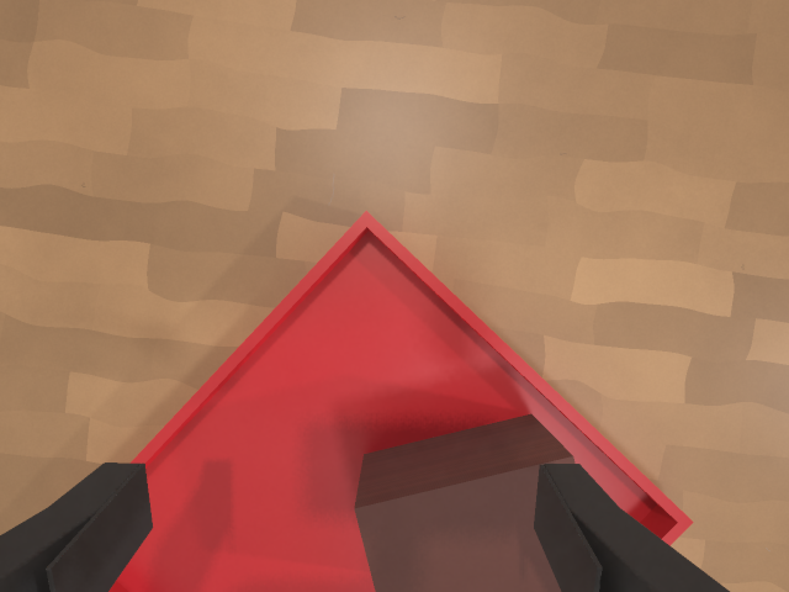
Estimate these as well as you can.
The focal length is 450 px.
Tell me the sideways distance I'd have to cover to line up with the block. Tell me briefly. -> Best guess: 3.1 cm right.
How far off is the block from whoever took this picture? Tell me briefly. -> It's 13.0 cm away.
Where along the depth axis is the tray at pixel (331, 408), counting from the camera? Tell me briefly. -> About 16.8 cm from the camera.
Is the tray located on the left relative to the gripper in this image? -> Yes.
